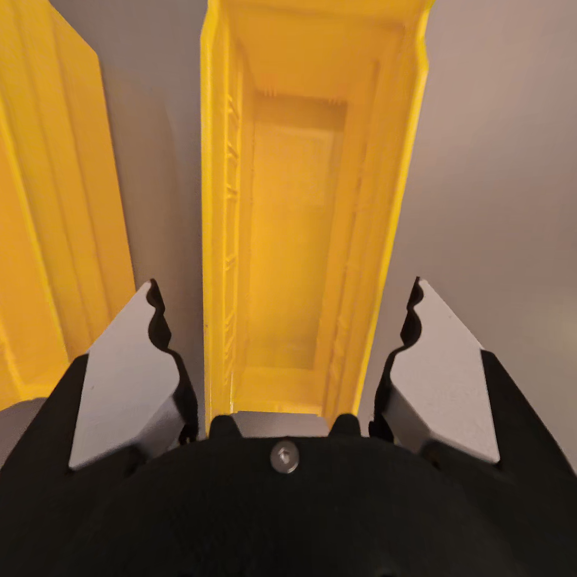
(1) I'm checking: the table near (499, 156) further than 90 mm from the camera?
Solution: yes
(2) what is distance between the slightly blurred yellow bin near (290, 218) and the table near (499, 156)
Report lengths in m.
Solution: It comes to 0.20 m.
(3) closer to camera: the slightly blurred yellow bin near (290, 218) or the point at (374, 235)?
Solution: The point at (374, 235) is in front.
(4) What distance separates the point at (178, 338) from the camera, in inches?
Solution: Its depth is about 10 in.
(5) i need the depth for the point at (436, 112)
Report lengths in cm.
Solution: 21 cm or so.
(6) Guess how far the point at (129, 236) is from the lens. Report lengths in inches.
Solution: It's roughly 9 in from the lens.
